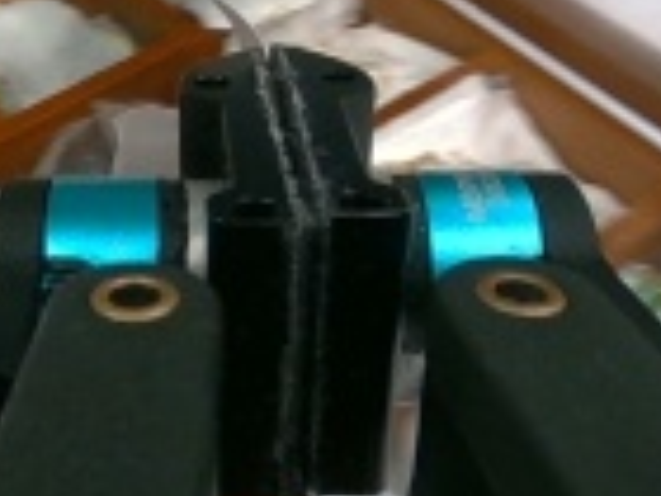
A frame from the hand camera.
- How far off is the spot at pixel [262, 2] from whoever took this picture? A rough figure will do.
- 302 mm
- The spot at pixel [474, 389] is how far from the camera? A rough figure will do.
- 72 mm
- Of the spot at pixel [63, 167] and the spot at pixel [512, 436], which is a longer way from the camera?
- the spot at pixel [63, 167]
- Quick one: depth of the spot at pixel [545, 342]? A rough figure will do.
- 73 mm
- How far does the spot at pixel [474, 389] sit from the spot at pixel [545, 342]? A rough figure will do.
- 6 mm
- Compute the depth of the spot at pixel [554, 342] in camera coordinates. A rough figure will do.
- 73 mm
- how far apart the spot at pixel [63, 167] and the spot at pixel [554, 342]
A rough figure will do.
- 215 mm
